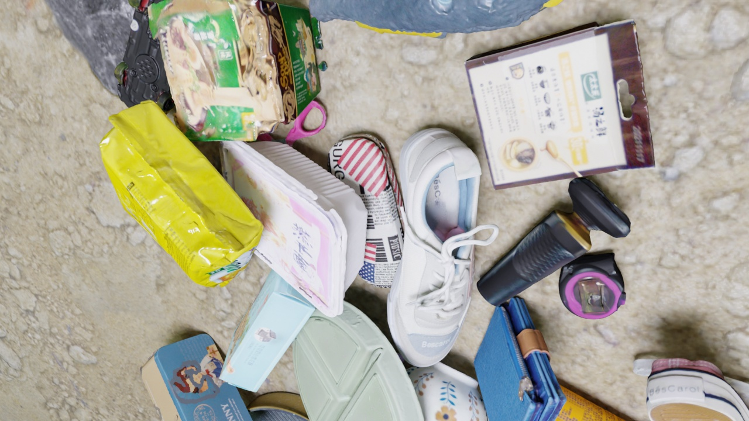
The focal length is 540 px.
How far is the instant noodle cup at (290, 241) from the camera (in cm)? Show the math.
Opposite edges: (220, 143), (360, 267)
Actual size parallel to the image plane ~ 18.4 cm
Apparent size = sqrt((360 - 220)**2 + (267 - 143)**2) = 187 px
Depth = focal length * actual size / apparent size = 540 * 18.4 / 187 = 53.1 cm
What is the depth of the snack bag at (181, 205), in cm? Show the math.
Opposite edges: (109, 116), (246, 265)
Actual size parallel to the image plane ~ 20.3 cm
Apparent size = sqrt((246 - 109)**2 + (265 - 116)**2) = 202 px
Depth = focal length * actual size / apparent size = 540 * 20.3 / 202 = 54.3 cm
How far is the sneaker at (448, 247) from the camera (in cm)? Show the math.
Opposite edges: (442, 128), (421, 367)
Actual size parallel to the image plane ~ 22.0 cm
Apparent size = sqrt((442 - 421)**2 + (367 - 128)**2) = 240 px
Depth = focal length * actual size / apparent size = 540 * 22.0 / 240 = 49.5 cm
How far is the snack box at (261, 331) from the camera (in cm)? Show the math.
Opposite edges: (294, 288), (230, 384)
Actual size parallel to the image plane ~ 13.4 cm
Apparent size = sqrt((294 - 230)**2 + (384 - 288)**2) = 115 px
Depth = focal length * actual size / apparent size = 540 * 13.4 / 115 = 62.9 cm
